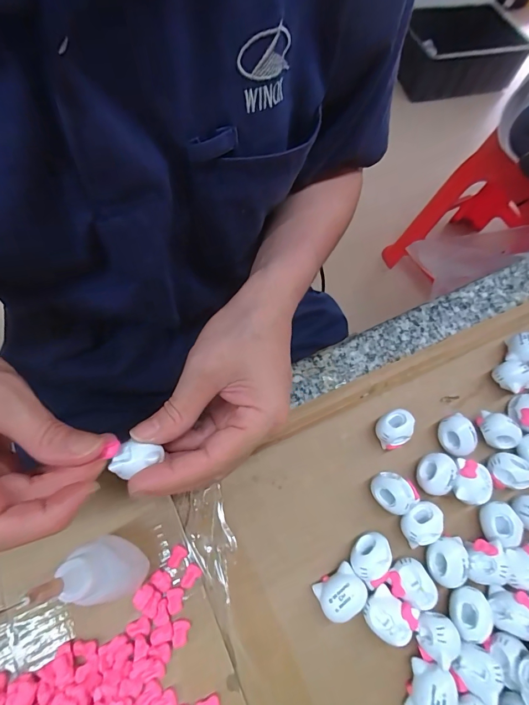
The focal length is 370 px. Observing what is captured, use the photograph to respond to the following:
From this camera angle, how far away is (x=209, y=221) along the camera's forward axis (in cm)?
23.8

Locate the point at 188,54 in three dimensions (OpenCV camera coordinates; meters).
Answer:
(-0.034, -0.133, 0.164)

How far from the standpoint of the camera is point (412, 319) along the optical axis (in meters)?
0.30

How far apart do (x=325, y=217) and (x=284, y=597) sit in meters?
0.27

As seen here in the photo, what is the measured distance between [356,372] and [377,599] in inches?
5.59

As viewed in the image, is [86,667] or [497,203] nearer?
[86,667]

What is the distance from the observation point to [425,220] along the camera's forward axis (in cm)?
100.9

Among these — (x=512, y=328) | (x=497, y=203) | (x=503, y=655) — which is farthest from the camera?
(x=497, y=203)

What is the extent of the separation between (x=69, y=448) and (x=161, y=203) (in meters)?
0.14

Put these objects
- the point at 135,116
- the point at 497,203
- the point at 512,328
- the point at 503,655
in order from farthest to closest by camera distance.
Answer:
the point at 497,203
the point at 512,328
the point at 503,655
the point at 135,116

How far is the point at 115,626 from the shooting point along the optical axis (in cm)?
19.7

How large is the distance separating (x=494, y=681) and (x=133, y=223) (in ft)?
0.99

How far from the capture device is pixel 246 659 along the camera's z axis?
7.74 inches

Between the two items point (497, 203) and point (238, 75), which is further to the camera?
point (497, 203)

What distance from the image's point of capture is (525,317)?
11.99 inches

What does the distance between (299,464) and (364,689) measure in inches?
4.71

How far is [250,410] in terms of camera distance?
0.19 m

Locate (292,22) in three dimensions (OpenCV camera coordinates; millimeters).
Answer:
(14, -164, 181)

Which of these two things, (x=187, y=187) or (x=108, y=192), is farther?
(x=187, y=187)

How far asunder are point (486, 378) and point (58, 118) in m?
0.30

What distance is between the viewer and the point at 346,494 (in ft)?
0.77

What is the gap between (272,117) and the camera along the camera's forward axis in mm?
205

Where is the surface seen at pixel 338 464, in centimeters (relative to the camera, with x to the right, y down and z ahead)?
(4.9, 7.4, 24.3)
